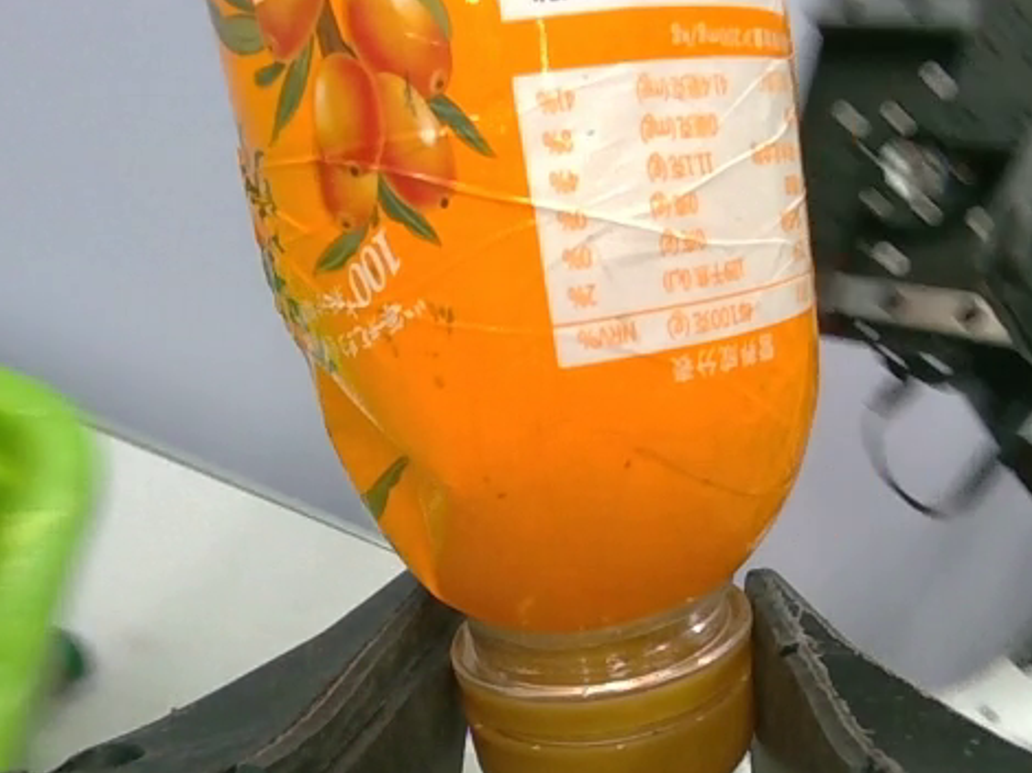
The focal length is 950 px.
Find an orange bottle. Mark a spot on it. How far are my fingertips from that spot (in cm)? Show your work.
Where the fingertips would meet: at (603, 583), depth ≈ 14.9 cm
Orange bottle: at (514, 95), depth ≈ 8.3 cm
Forward = object depth − fingertip depth = 8.3 − 14.9 = -6.6 cm
Right of the fingertips ≈ -0.5 cm
Down from the fingertips ≈ -5.0 cm
Distance = √(forward² + right² + down²) = √((-6.6)² + (-0.5)² + (-5.0)²) = 8.3 cm
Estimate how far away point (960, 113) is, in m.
0.239
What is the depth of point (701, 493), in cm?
9.9
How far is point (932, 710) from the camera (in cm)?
8.9
